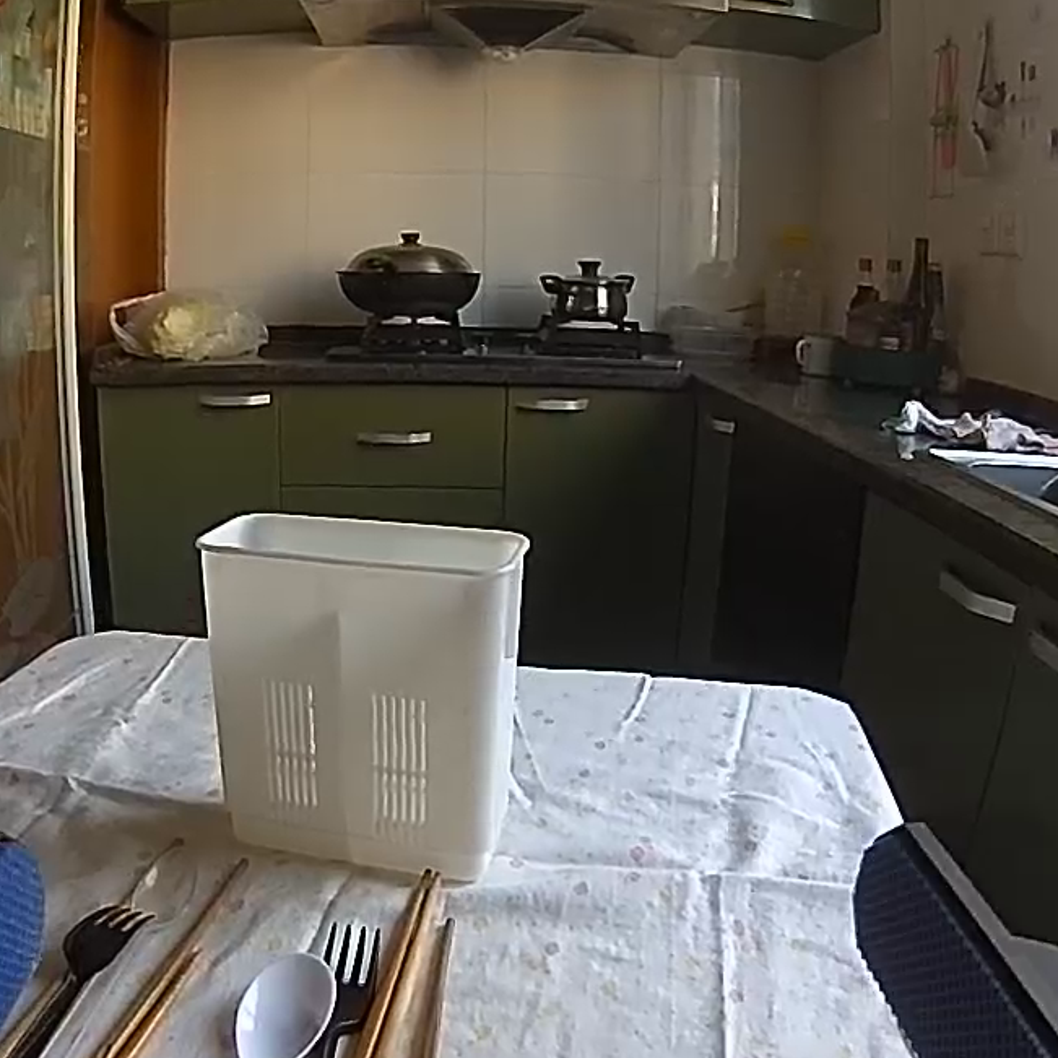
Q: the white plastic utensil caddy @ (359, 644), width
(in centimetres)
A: roughly 13.8 centimetres
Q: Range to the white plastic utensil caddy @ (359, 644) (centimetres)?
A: Around 43.1 centimetres.
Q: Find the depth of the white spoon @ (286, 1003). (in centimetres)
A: The white spoon @ (286, 1003) sits about 36.6 centimetres away.
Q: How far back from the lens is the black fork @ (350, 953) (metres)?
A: It's about 0.401 metres away.
